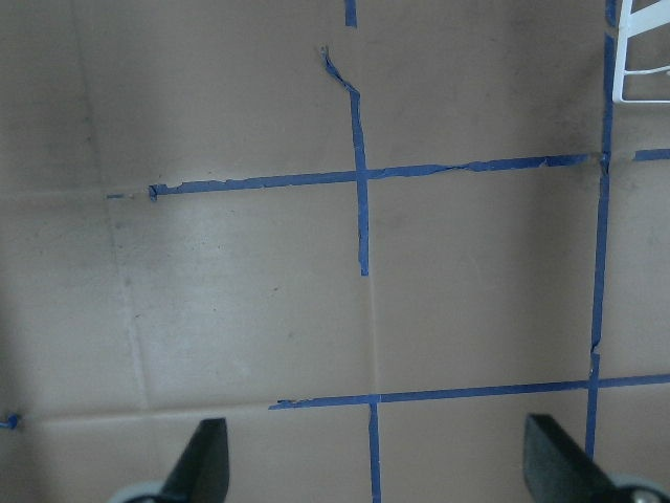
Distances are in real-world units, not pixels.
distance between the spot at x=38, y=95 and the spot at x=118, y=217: 133 mm
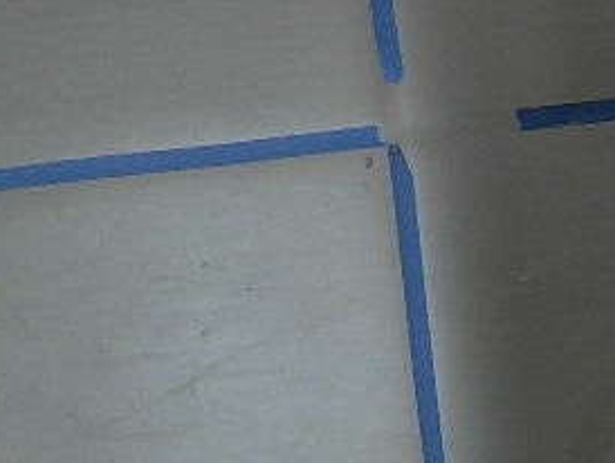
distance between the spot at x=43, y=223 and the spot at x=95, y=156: 41 mm
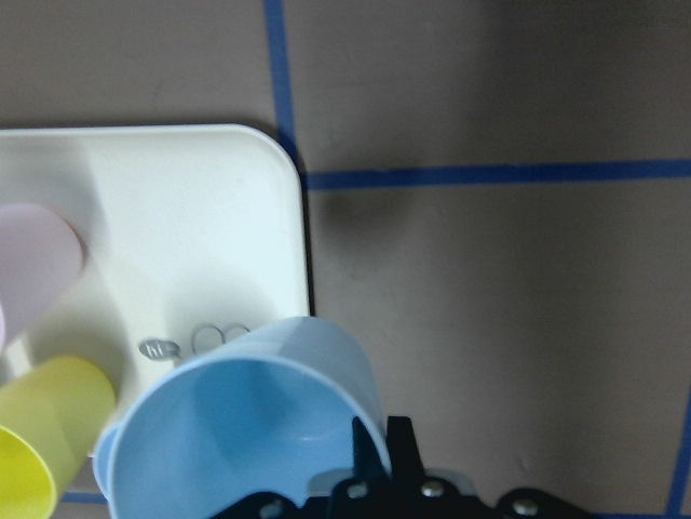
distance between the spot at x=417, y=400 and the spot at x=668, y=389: 155 mm
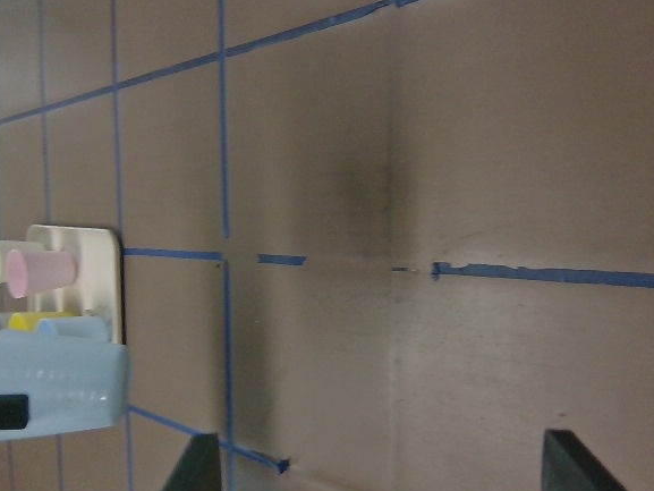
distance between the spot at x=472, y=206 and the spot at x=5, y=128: 983 mm
